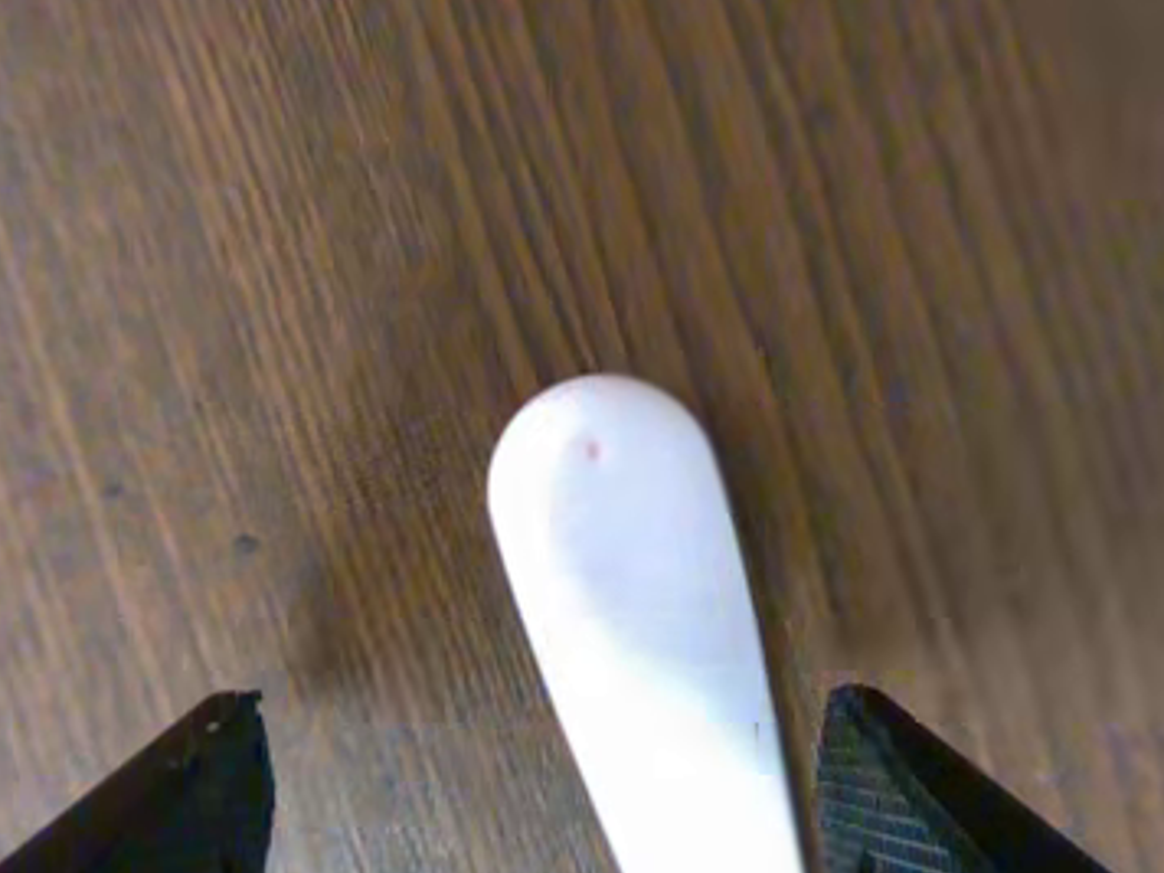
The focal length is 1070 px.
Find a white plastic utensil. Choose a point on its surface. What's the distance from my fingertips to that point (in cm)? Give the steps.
Where the fingertips would meet: at (541, 748), depth ≈ 9.5 cm
White plastic utensil: at (609, 511), depth ≈ 10.5 cm
Ahead = object depth - fingertip depth = 10.5 - 9.5 = 1.0 cm
Right of the fingertips ≈ 0.7 cm
Down from the fingertips ≈ -2.0 cm
Distance = √(ahead² + right² + down²) = √(1.0² + 0.7² + (-2.0)²) = 2.3 cm
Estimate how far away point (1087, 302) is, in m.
0.11
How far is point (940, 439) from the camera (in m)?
0.11
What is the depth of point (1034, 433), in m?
0.11
